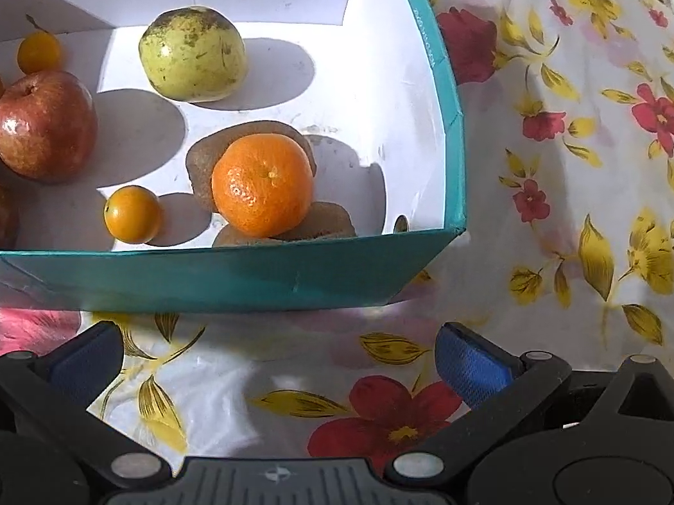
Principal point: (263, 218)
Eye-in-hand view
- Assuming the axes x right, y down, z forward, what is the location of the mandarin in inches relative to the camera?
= (-0.3, -0.5, 7.8)
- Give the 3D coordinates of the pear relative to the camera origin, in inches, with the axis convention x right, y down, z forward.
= (-1.8, -3.3, 9.6)
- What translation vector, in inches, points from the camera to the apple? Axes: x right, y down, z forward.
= (-4.6, -1.7, 8.6)
